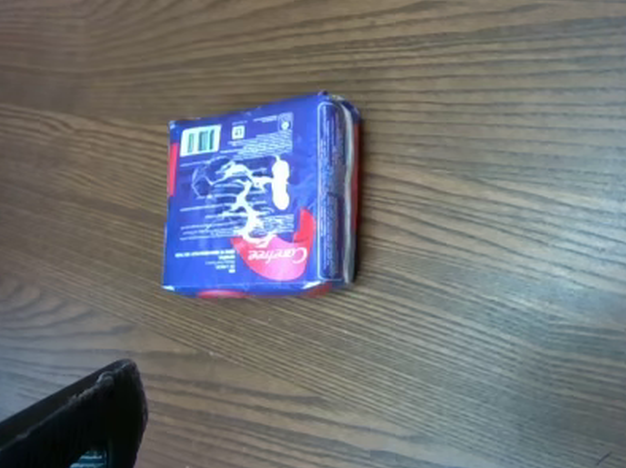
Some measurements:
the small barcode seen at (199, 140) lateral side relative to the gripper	left
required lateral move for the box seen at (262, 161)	left
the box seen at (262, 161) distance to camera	31.9 cm
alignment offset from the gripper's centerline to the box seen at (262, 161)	left 8.1 cm, down 3.9 cm
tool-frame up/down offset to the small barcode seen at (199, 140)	down 3.5 cm
